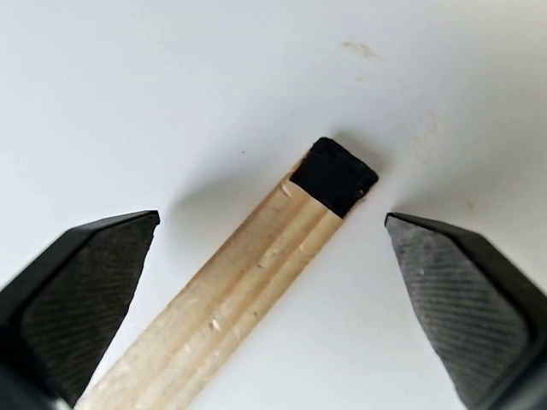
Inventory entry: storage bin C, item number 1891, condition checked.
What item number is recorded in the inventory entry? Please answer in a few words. Item number 1891
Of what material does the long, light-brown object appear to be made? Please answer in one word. Wood
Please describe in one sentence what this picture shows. The picture shows a light-brown, grooved stick with a black tip lying on a white surface between the two dark jaws of a gripper.
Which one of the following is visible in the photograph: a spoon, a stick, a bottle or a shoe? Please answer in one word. Stick
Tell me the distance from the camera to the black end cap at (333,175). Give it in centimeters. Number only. 9.6
